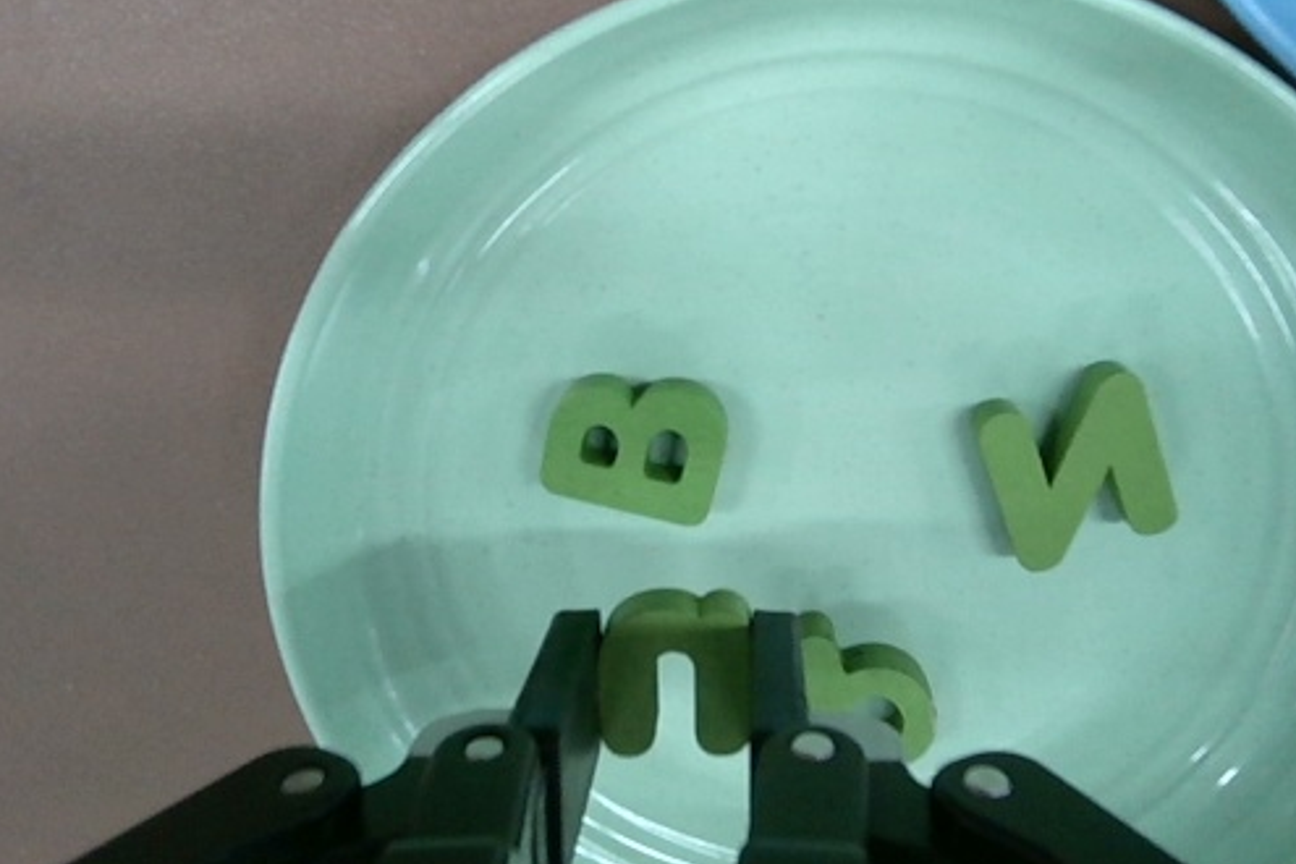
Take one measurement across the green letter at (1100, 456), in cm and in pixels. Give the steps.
Physical size ≈ 2.9 cm
Edge pixels: (996, 491), (1158, 437)
Apparent size = √((1158 - 996)² + (491 - 437)²) = 171 px
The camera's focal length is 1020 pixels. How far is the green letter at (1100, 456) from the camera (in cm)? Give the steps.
Depth = focal length · physical size / apparent size = 1020 · 2.9 / 171 = 17.3 cm
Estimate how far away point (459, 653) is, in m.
0.192
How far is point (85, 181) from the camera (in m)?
0.180
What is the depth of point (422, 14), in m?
0.170
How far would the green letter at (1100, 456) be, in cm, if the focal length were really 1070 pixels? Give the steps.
Depth = focal length · physical size / apparent size = 1070 · 2.9 / 171 = 18.1 cm
